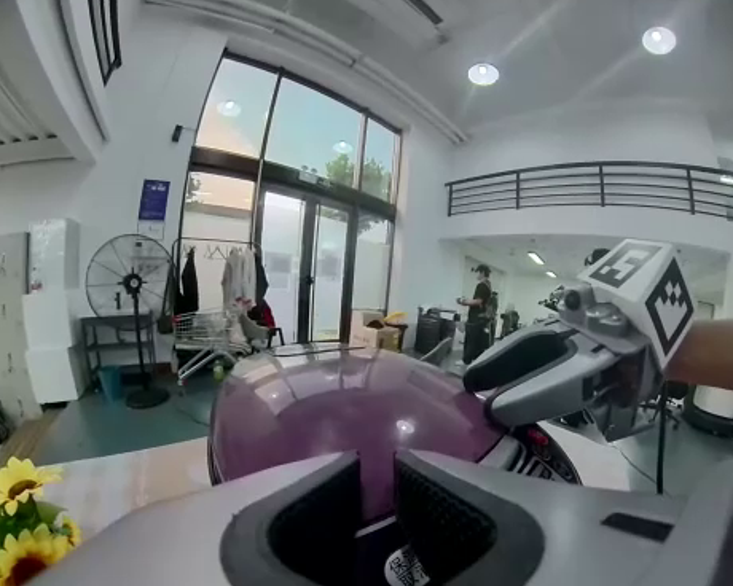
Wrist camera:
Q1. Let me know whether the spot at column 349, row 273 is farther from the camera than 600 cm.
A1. No

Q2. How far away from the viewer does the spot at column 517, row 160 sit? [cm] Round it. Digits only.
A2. 409

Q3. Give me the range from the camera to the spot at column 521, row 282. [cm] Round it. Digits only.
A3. 577

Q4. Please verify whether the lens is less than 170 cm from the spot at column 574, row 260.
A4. No

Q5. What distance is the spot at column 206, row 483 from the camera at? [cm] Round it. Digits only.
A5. 27

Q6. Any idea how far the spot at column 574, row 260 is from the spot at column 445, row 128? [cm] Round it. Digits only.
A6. 401

